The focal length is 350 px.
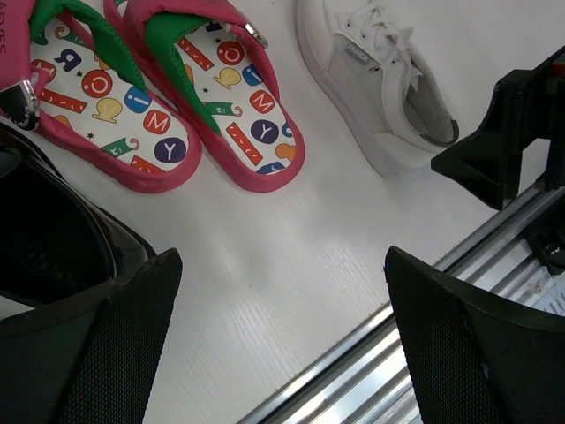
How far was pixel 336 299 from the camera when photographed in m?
0.364

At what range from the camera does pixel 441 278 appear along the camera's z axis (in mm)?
105

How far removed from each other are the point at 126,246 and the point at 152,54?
0.169 m

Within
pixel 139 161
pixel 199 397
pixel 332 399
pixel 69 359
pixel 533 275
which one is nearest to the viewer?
pixel 69 359

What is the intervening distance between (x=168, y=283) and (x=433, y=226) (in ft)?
1.141

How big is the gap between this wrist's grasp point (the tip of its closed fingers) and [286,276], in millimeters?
209

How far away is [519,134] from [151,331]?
0.790 ft

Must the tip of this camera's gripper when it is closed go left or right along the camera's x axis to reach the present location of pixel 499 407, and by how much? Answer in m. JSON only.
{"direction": "right", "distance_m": 0.048}

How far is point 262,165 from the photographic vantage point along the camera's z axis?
323 millimetres

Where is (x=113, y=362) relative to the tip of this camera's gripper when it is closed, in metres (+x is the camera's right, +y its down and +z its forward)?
(-0.044, 0.022, -0.058)

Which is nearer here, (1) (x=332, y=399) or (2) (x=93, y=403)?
(2) (x=93, y=403)

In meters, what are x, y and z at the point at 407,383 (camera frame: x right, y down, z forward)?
(0.132, 0.183, 0.370)

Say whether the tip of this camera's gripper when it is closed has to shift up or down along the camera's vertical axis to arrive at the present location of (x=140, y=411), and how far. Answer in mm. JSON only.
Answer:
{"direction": "down", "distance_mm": 44}

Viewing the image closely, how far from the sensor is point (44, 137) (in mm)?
303

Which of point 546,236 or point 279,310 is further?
point 546,236

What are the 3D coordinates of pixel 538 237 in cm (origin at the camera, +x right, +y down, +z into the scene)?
(31.5, 2.8, 42.6)

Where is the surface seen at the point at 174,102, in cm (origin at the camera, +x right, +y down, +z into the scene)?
(-10.9, -11.1, 33.8)

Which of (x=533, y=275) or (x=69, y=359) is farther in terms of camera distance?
(x=533, y=275)

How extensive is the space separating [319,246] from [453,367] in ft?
0.908

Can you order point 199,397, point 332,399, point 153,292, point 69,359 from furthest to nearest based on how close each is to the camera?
point 332,399 → point 199,397 → point 153,292 → point 69,359

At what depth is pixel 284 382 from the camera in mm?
341

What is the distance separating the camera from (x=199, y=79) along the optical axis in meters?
0.323

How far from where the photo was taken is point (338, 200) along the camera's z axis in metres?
0.378

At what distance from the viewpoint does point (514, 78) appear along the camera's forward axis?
0.694 ft

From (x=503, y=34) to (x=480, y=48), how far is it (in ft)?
0.155

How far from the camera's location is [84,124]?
0.291m

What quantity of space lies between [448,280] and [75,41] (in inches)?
13.95
